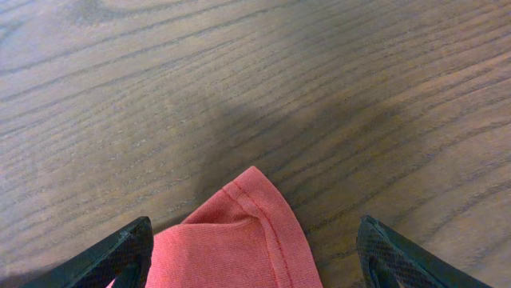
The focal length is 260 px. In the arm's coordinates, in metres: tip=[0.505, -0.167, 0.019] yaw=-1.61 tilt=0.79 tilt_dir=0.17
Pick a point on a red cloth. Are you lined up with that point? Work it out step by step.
Red cloth: at (236, 246)
Spot straight below the gripper: (264, 237)
Offset right in the image ≈ -0.013 m
Offset up in the image ≈ -0.004 m
Image right, in the arm's axes = (cos(yaw), sin(yaw)) = (cos(-1.61), sin(-1.61)) = (-0.039, -0.999)
Image up, in the arm's axes = (-sin(yaw), cos(yaw)) = (0.999, -0.039)
Move = offset right × image right + offset up × image up = -0.013 × (-0.039, -0.999) + (-0.004) × (0.999, -0.039) = (-0.003, 0.013) m
New position = tip + move = (0.505, -0.167) + (-0.003, 0.013) = (0.502, -0.154) m
Length of the move = √((-0.003)² + 0.013²) = 0.013 m
Lined up (within 0.02 m)? 0.013 < 0.02, so yes
